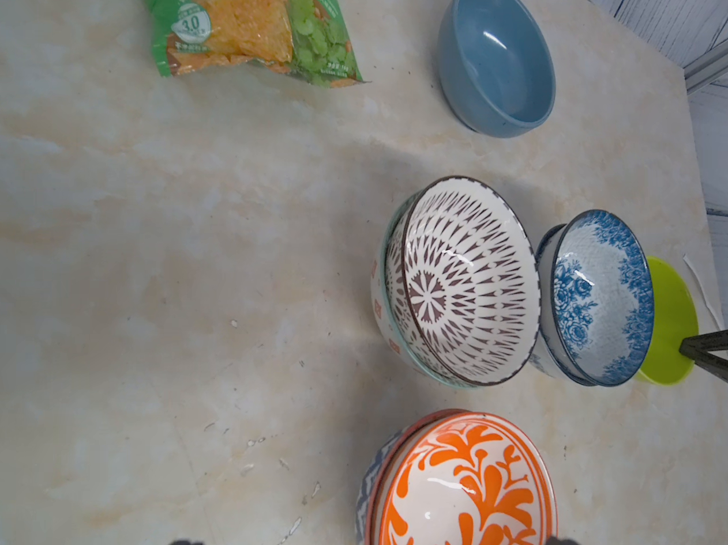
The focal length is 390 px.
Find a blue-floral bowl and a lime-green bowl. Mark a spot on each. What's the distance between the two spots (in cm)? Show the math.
Blue-floral bowl: pixel (592, 266), depth ≈ 30.8 cm
Lime-green bowl: pixel (665, 367), depth ≈ 34.9 cm
Gap across the image ≈ 12.0 cm
Depth gap = 34.9 - 30.8 = 4.1 cm
Total distance = √(gap across the image² + depth gap²) = √(12.0² + 4.1²) = 12.7 cm
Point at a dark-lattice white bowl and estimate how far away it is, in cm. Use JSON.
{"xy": [461, 269], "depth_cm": 27.1}
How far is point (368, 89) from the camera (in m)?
0.291
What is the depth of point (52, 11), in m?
0.196
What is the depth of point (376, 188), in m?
0.282
